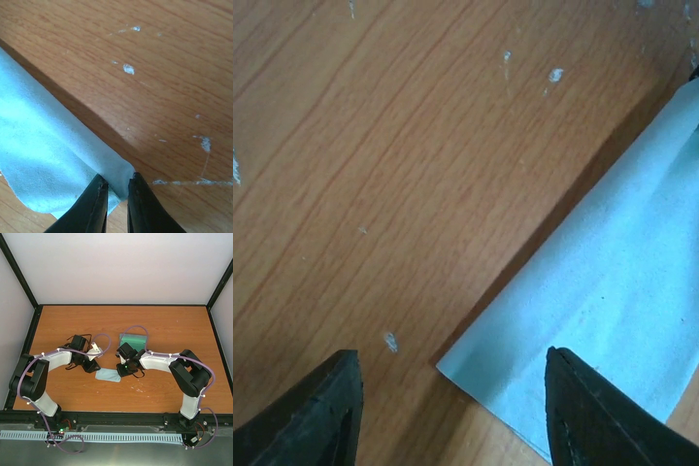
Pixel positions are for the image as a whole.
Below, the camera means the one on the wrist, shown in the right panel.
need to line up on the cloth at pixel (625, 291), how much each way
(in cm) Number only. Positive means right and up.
[+5.7, +0.2]
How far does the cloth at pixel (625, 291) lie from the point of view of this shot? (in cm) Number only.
12.5
